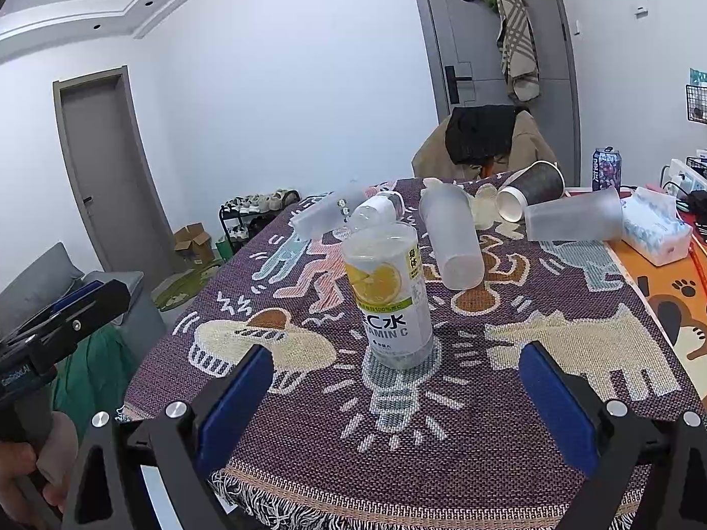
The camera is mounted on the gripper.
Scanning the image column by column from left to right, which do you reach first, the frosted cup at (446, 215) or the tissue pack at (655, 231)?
the frosted cup
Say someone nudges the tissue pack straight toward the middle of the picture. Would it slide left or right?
left
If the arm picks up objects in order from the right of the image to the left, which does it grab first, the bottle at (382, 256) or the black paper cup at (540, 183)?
the black paper cup
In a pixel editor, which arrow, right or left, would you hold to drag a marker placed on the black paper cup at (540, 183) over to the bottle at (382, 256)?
left
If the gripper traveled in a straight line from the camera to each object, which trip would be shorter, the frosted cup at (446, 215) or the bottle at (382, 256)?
the bottle
